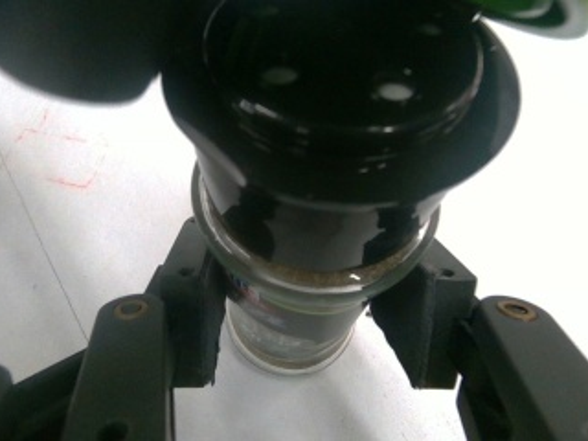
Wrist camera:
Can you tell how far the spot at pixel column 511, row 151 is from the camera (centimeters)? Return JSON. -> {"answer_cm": 17.6}
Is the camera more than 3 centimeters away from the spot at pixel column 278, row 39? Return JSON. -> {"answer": true}
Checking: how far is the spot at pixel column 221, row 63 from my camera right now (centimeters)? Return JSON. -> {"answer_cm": 4.2}
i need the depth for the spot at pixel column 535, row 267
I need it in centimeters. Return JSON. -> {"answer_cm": 14.9}
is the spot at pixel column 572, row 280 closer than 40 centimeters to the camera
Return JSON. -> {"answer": true}
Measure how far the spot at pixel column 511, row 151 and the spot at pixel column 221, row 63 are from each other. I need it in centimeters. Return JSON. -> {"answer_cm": 16.7}
